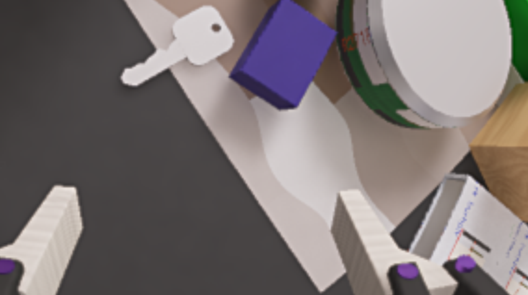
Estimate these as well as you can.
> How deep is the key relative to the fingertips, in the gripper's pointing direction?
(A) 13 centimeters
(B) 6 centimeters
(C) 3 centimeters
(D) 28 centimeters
B
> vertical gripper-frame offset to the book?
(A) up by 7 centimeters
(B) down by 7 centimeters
B
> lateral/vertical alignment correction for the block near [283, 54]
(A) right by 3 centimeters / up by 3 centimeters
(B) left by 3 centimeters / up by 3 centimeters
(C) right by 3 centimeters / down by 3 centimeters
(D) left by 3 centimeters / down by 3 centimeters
A
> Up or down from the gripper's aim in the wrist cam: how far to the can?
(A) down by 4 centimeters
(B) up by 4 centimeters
B
